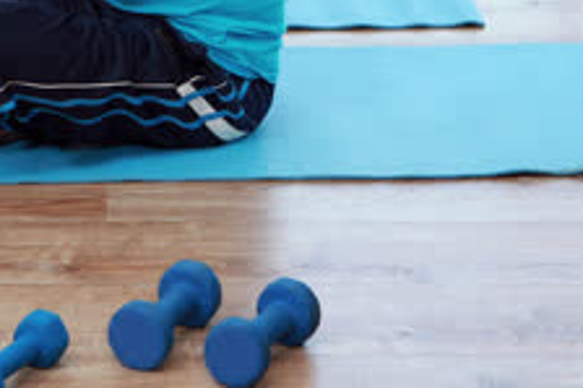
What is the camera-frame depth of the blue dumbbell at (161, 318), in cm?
184.4
